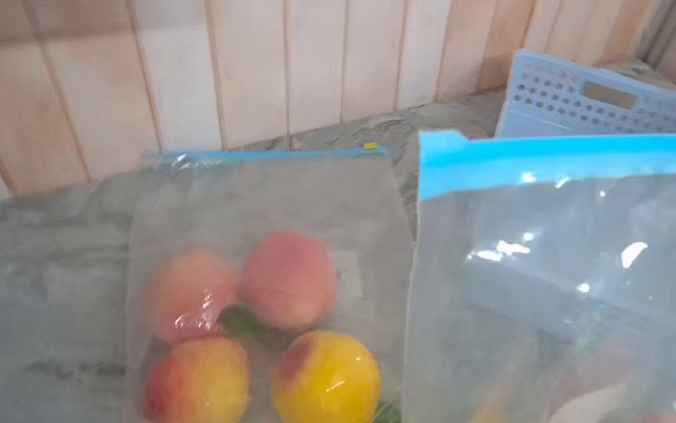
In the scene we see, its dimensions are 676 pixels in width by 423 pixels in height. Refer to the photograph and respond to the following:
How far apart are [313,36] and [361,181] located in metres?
0.152

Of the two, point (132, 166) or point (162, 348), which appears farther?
point (132, 166)

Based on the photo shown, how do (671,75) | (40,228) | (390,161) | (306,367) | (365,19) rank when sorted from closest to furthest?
(306,367), (40,228), (365,19), (390,161), (671,75)

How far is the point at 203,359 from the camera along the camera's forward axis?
353 millimetres

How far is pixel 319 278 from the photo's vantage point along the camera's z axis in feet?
1.310

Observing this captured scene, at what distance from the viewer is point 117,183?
0.514 metres

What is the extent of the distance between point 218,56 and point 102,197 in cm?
17.6

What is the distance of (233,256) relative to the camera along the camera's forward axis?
474mm

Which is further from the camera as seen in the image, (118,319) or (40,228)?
(40,228)

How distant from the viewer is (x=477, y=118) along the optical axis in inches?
24.56

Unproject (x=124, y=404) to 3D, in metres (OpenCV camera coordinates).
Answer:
(-0.153, 0.130, 0.389)

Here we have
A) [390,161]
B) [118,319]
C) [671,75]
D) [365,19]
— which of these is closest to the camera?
[118,319]

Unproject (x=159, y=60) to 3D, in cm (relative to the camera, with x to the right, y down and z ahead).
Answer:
(-15.8, -12.8, 45.3)

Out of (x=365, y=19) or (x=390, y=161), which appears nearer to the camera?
(x=365, y=19)

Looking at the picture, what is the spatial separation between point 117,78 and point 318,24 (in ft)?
0.638

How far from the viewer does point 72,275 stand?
0.459m

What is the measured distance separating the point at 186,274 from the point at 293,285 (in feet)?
0.268

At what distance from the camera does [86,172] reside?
491 mm

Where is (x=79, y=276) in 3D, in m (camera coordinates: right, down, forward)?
(-0.222, 0.051, 0.457)

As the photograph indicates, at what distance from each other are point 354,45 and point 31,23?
0.295m

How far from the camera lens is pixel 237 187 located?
52.9 centimetres

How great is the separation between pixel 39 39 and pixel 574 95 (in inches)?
21.97

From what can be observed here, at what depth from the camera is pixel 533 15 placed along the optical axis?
618mm
